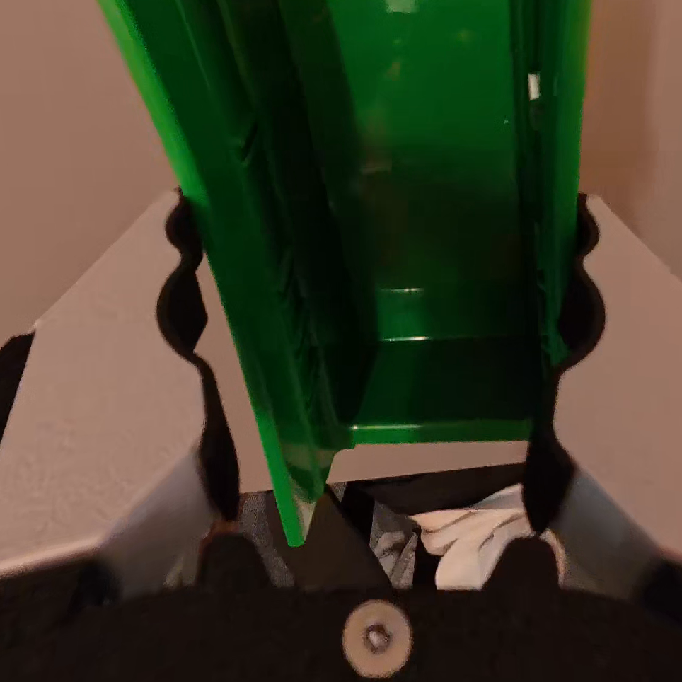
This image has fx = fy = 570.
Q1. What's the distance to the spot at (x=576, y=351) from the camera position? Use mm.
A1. About 99 millimetres

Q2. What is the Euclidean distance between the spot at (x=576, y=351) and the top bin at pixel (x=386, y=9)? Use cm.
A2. About 12.0 centimetres

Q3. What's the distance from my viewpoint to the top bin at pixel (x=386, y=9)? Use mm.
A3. About 157 millimetres

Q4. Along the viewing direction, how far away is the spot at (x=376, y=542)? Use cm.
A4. About 68.3 centimetres

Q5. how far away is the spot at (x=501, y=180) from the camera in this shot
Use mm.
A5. About 185 millimetres

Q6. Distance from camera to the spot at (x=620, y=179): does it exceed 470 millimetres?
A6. No

